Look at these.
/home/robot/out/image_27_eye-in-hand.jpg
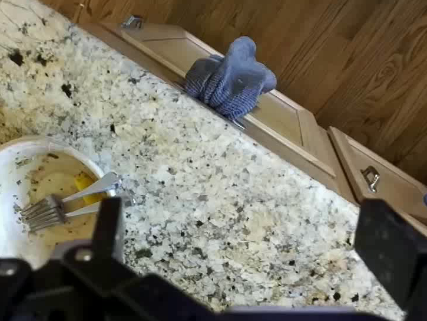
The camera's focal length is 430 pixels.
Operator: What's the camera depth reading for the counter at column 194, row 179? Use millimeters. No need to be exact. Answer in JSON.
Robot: {"answer_mm": 555}
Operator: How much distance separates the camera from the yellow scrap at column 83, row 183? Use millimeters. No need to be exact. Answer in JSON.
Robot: {"answer_mm": 558}
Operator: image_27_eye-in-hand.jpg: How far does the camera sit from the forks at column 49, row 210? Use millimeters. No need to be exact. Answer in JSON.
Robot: {"answer_mm": 569}
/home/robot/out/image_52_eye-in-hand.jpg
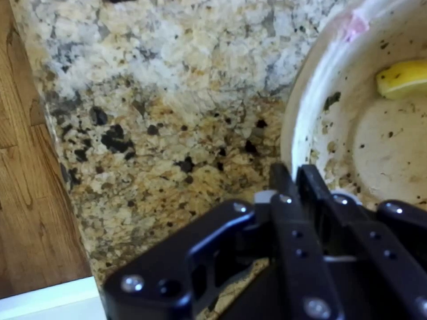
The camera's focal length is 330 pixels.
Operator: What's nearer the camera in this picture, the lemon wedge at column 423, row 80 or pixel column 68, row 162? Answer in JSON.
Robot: {"answer": "lemon wedge at column 423, row 80"}
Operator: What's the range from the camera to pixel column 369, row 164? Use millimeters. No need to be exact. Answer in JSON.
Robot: {"answer_mm": 211}
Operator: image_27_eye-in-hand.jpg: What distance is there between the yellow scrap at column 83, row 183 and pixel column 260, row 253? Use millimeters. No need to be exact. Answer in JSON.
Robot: {"answer_mm": 250}
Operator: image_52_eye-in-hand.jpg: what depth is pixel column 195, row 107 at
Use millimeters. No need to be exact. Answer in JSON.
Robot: {"answer_mm": 223}
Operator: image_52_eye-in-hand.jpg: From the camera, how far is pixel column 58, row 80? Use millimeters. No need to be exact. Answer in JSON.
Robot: {"answer_mm": 222}
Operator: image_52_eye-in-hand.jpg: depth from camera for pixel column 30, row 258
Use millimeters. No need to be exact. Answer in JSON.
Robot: {"answer_mm": 1241}
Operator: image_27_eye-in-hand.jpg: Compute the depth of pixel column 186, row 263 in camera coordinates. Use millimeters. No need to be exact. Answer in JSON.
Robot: {"answer_mm": 590}
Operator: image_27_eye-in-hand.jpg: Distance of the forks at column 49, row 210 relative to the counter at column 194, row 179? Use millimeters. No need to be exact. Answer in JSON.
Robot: {"answer_mm": 204}
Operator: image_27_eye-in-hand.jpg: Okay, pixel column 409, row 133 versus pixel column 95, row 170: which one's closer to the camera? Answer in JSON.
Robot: {"answer": "pixel column 95, row 170"}
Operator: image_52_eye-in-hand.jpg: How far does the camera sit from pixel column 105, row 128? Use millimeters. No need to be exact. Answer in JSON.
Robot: {"answer_mm": 226}
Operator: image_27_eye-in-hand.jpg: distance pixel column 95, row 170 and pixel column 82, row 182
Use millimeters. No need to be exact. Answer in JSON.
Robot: {"answer_mm": 68}
